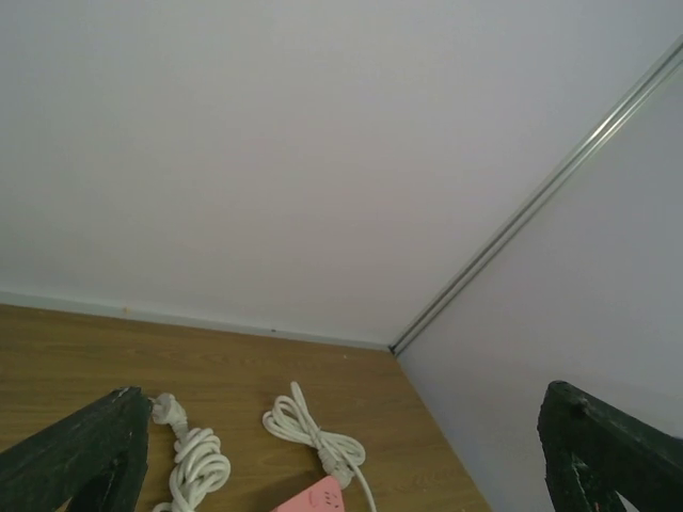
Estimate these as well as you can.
> How much distance separates the camera from the spot at x=571, y=444?
A) 38mm B) 80mm
B
> How much distance separates the camera from the spot at x=656, y=22?
A) 1632mm B) 700mm C) 459mm D) 1069mm
B
> How much distance separates the camera from the spot at x=251, y=154?
A) 960mm B) 288mm C) 526mm
C
> How much distance separates the camera from the spot at x=195, y=345?
A) 625mm B) 1189mm
A
> How much distance separates the camera from the spot at x=583, y=493?
A) 115mm B) 167mm C) 80mm
C
> How much distance separates the camera from the spot at x=158, y=21?
A) 251mm B) 390mm
B
